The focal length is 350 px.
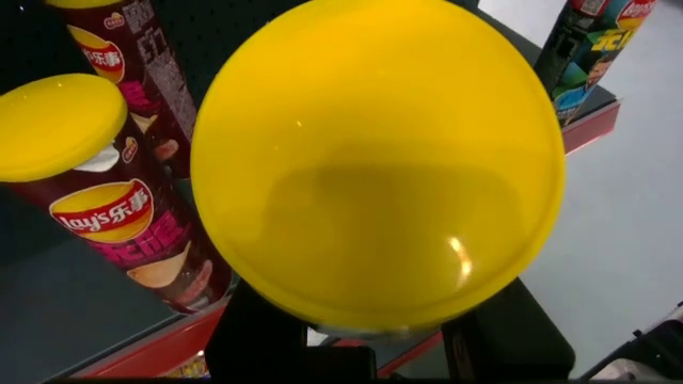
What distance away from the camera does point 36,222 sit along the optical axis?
0.393 metres

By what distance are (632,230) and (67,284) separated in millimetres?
1844

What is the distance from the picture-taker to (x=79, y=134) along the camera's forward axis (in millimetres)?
163

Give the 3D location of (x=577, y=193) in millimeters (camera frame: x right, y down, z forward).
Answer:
(1054, -20, 1506)

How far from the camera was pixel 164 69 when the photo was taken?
1.076 ft

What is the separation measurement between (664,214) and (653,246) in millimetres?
194

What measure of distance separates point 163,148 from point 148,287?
0.167 m

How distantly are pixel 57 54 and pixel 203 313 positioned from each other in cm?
32.6

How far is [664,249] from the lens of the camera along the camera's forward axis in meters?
1.361

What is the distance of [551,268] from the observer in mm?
1343

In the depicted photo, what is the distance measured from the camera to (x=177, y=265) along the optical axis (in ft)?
0.830

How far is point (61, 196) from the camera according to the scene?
0.172 metres

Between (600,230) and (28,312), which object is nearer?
(28,312)

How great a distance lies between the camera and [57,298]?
0.341m

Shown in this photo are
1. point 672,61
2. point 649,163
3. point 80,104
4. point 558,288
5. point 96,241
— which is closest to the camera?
point 80,104

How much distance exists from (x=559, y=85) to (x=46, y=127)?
1.514 feet

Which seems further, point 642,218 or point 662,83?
point 662,83

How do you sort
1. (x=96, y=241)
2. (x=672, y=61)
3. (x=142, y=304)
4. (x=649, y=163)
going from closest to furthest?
(x=96, y=241) < (x=142, y=304) < (x=649, y=163) < (x=672, y=61)

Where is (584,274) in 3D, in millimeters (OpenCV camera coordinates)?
(955, 294, 1329)

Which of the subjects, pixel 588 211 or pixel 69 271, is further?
pixel 588 211

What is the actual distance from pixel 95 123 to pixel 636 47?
9.146 ft

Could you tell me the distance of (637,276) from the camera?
4.229 feet

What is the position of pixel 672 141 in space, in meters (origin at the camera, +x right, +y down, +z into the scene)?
(1.640, -0.276, 1.679)
